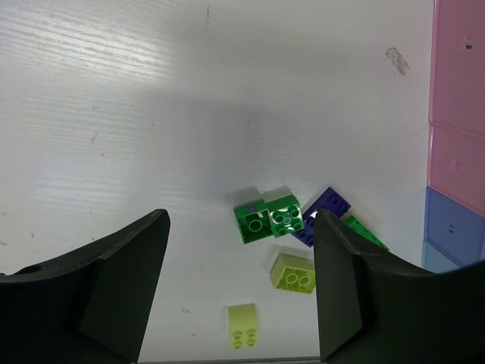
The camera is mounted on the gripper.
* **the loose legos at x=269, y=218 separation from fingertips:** 0.140 metres
